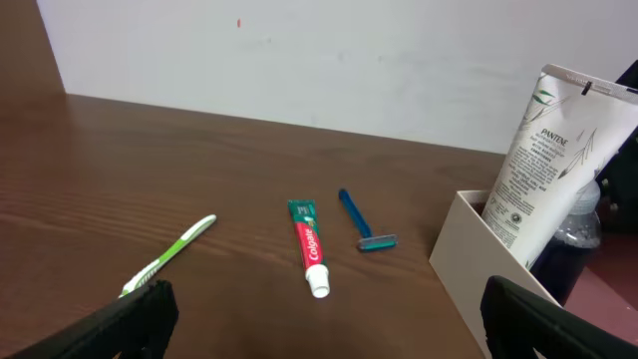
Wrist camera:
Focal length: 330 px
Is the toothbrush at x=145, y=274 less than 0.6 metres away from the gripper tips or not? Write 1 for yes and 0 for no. 1
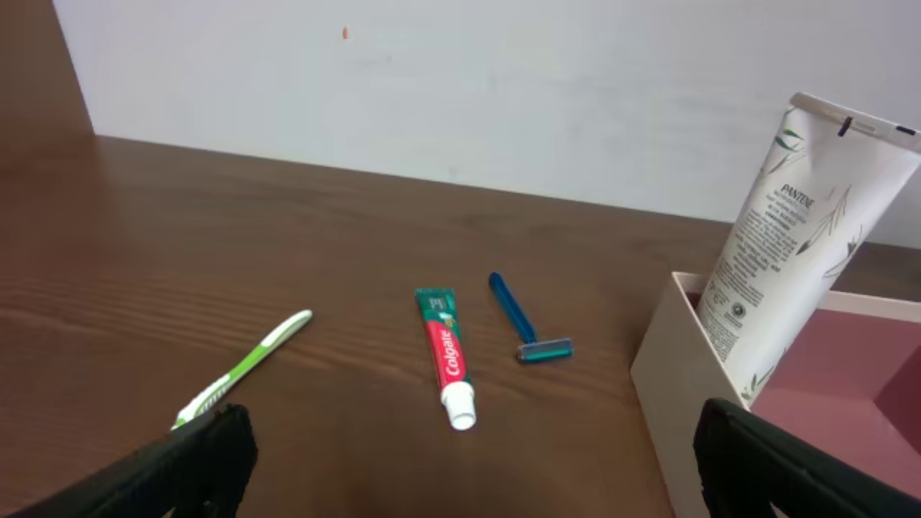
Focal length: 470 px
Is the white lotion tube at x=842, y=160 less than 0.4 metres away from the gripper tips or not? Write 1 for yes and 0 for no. 1
